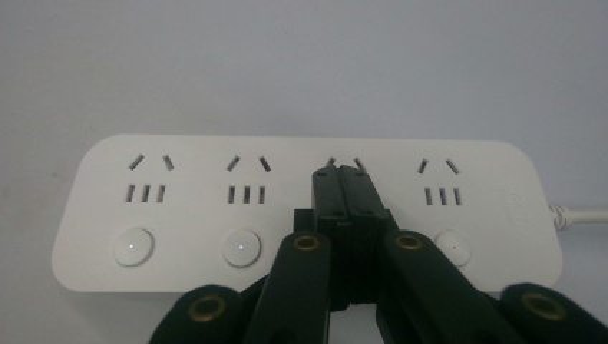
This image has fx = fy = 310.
Next: the spot at pixel (515, 73) or the power strip at (215, 208), which is closer to the camera?
Answer:
The power strip at (215, 208).
Now find how far the power strip at (215, 208) is from the spot at pixel (515, 73). (Unit: cm)
Answer:
~20.7cm.
Judging by depth only, is the spot at pixel (580, 228) nearer to the viewer than the spot at pixel (410, 241)? Reply YES or NO.
Answer:
NO.
Depth estimate for the spot at pixel (250, 148), please. (Unit: cm)
Answer:
~13.9cm.
